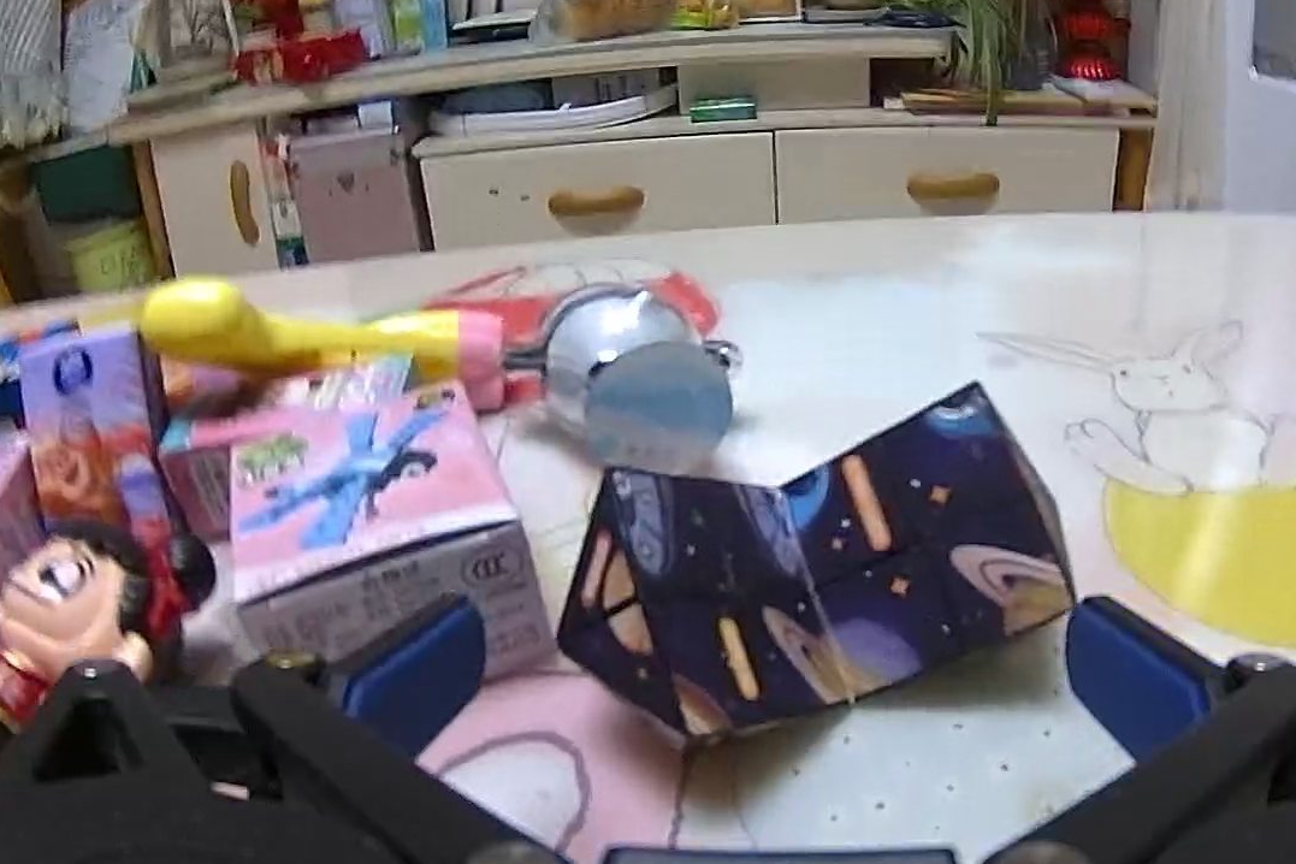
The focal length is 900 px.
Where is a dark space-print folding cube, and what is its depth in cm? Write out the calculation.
Location: (817, 567)
Opposite edges: (559, 626), (1056, 514)
Size in pixels = sqrt((1056 - 559)^2 + (626 - 514)^2) = 509 px
Physical size: about 10.2 cm
Distance = focal length * physical size / size in pixels = 900 * 10.2 / 509 = 18.0 cm
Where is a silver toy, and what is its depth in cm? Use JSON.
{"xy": [628, 368], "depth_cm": 24.0}
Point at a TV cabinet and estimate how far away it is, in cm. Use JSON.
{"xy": [664, 152], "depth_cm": 123.5}
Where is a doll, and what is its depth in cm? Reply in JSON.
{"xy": [70, 608], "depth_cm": 15.3}
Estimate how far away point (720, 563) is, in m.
0.177
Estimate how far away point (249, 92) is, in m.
1.176
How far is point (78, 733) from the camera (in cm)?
6.4
